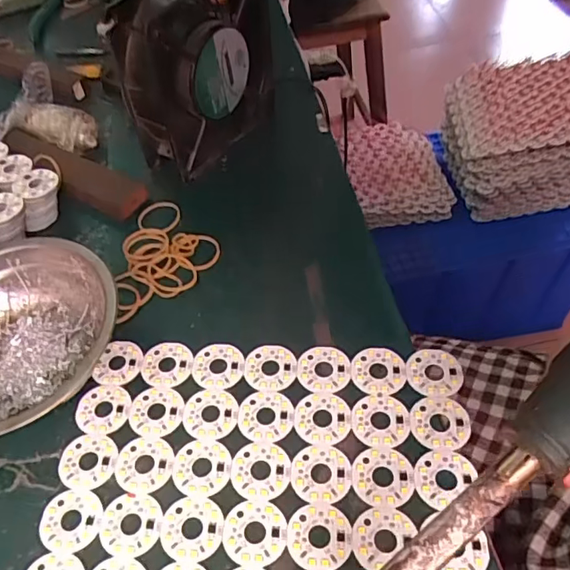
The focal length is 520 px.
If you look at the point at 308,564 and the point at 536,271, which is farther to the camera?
the point at 536,271

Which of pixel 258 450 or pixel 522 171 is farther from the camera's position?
pixel 522 171

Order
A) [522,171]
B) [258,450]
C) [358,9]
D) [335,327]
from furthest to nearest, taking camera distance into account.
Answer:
1. [358,9]
2. [522,171]
3. [335,327]
4. [258,450]

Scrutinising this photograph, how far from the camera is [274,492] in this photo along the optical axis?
0.833ft

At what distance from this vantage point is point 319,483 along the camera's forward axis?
0.256 m

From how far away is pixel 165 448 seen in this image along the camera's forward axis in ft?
0.890

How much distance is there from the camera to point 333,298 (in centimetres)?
32.9

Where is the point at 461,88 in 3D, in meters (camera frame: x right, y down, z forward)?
(0.339, -0.374, 1.063)

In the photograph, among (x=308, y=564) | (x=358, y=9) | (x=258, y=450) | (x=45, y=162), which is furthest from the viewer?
(x=358, y=9)

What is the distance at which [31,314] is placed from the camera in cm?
33.0

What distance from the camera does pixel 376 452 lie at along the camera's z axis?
0.870 ft

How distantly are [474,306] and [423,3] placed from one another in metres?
1.918

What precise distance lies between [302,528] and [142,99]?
29.6cm

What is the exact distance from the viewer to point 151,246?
14.39 inches

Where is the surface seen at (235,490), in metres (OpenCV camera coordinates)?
(-0.025, 0.104, 0.255)

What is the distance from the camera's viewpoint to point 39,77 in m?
0.449

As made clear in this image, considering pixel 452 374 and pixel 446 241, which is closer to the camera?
pixel 452 374

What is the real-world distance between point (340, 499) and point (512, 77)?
101.6cm

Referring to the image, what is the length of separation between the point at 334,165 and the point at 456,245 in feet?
2.212

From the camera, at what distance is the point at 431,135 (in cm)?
120.2

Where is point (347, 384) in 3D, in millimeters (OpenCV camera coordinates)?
(35, 57, 293)

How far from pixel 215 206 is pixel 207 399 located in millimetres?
160

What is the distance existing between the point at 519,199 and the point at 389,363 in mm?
847
